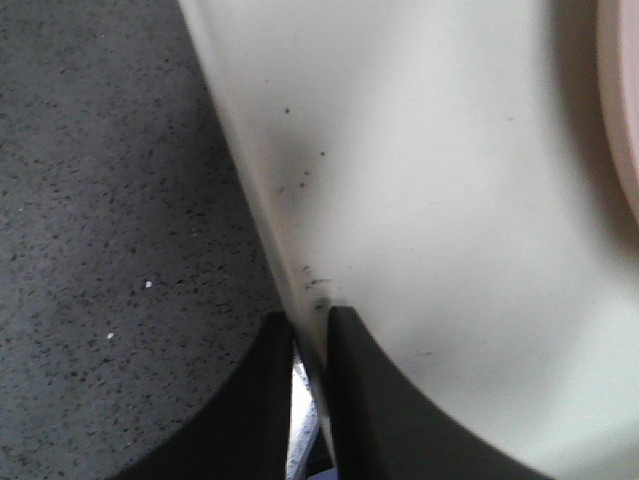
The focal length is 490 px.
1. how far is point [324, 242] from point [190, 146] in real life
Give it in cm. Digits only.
13.6
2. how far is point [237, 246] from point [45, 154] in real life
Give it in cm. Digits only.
10.1
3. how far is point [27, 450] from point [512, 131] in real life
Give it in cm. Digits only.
24.2
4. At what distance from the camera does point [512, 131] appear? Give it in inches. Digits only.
5.2
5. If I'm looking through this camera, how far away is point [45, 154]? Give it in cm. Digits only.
23.8
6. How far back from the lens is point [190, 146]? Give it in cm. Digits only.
24.3
